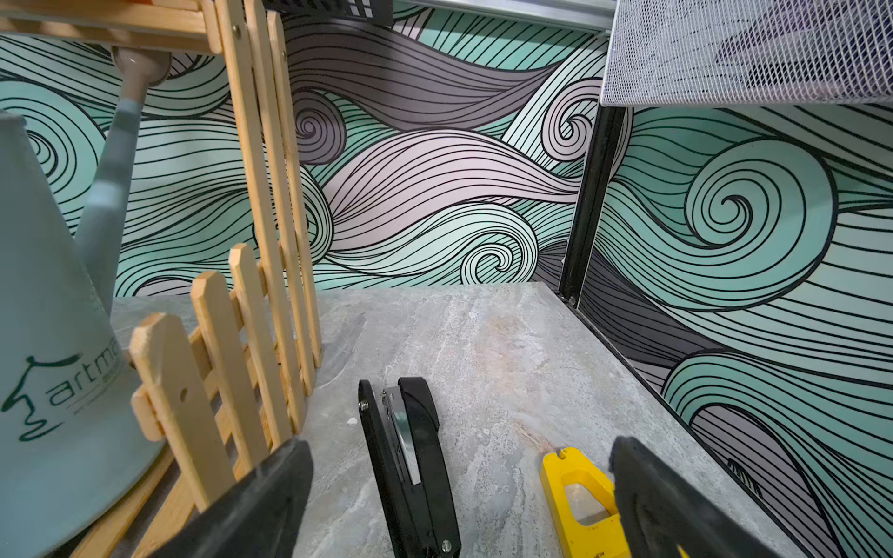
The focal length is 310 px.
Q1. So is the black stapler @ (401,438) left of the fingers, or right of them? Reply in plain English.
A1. I'm going with left.

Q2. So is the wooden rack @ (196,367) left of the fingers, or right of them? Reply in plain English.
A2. I'm going with left.

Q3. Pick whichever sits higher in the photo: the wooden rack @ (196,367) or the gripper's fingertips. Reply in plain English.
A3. The wooden rack @ (196,367) is higher in the photo.

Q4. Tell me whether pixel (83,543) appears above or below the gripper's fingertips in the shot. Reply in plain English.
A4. Pixel (83,543) appears below the gripper's fingertips in the shot.

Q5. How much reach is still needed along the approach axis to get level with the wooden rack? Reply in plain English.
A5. About 38 mm along the axis.

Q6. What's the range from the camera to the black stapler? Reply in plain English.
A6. 243 mm, roughly.

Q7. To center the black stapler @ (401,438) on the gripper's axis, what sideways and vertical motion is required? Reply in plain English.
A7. The gripper should go 42 mm left and 126 mm down.

